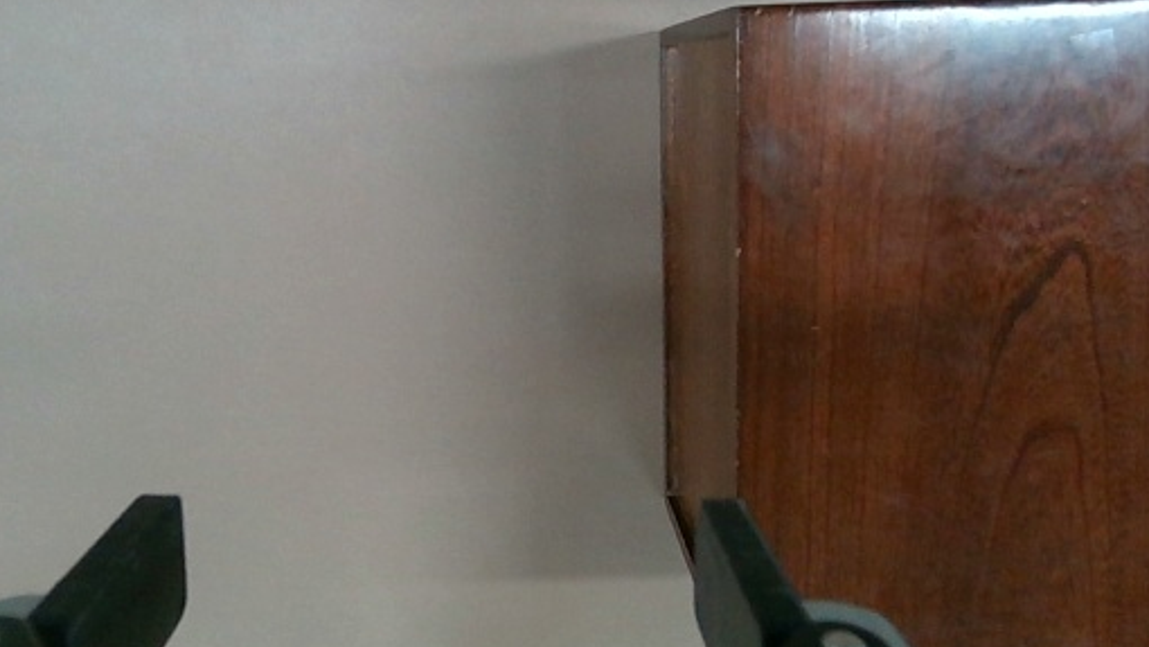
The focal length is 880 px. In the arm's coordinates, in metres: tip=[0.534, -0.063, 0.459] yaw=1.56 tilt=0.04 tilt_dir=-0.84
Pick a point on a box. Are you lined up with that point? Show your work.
Box: at (960, 339)
Spot straight below the gripper: (498, 228)
Error right in the image: about 0.225 m
Error up in the image: about -0.030 m
Image right, in the arm's axes = (cos(yaw), sin(yaw)) = (cos(1.56), sin(1.56)) = (0.011, 1.000)
Image up, in the arm's axes = (-sin(yaw), cos(yaw)) = (-1.000, 0.011)
Move = error right * image right + error up * image up = 0.225 * (0.011, 1.000) + (-0.030) * (-1.000, 0.011) = (0.032, 0.225) m
New position = tip + move = (0.534, -0.063) + (0.032, 0.225) = (0.566, 0.162) m
Length of the move = sqrt(0.032^2 + 0.225^2) = 0.227 m
Lined up (within 0.02 m)? 0.227 >= 0.02, so no
